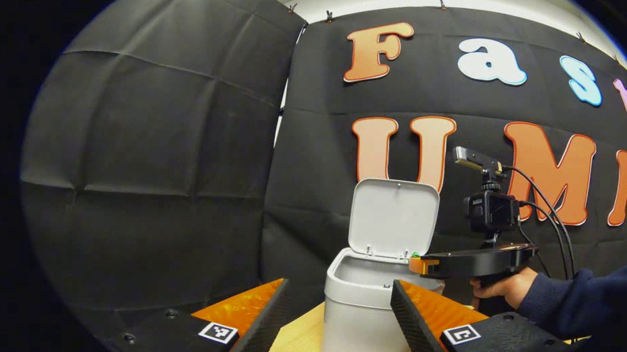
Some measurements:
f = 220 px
Q1. is the spot at (249, 80) behind the spot at (319, 33) depth-wise
A1. No.

Q2. is the spot at (415, 295) behind the spot at (457, 106) depth-wise
A2. No.

Q3. is the spot at (508, 94) behind the spot at (205, 291) depth-wise
A3. No.

Q4. Can you tell how far the spot at (286, 200) is from the camera?
A4. 840 mm.

